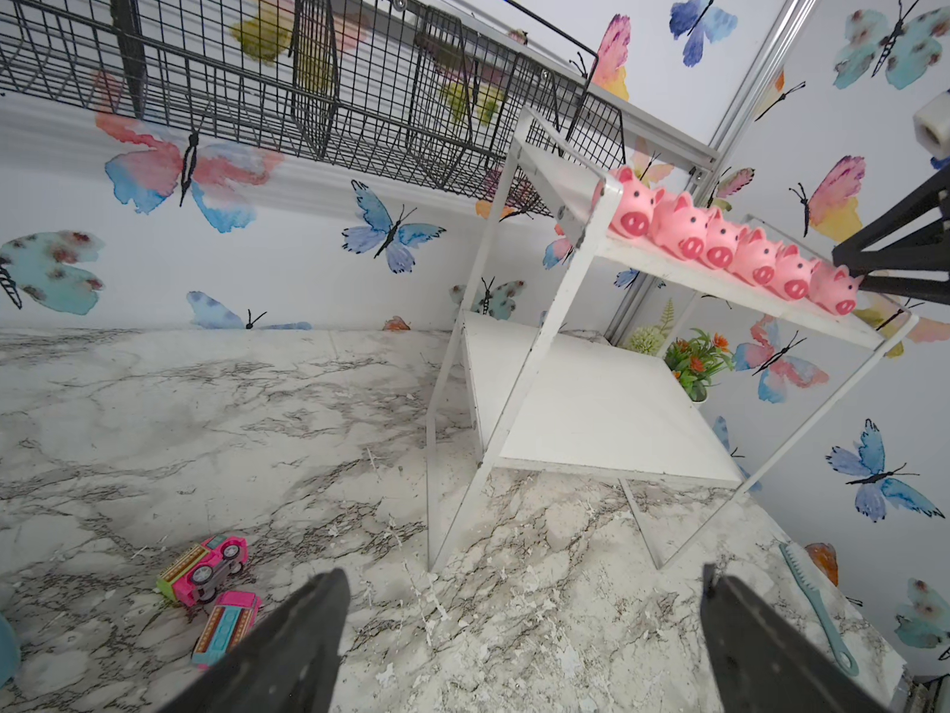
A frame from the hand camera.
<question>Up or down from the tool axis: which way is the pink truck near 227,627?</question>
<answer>down</answer>
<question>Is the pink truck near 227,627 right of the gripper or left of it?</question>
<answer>left</answer>
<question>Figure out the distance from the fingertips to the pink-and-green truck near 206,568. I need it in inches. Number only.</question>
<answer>12.8</answer>
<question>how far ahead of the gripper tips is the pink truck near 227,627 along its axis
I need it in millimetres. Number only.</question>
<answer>106</answer>
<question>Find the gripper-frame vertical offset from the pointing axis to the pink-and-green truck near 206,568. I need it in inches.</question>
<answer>down by 6.9</answer>
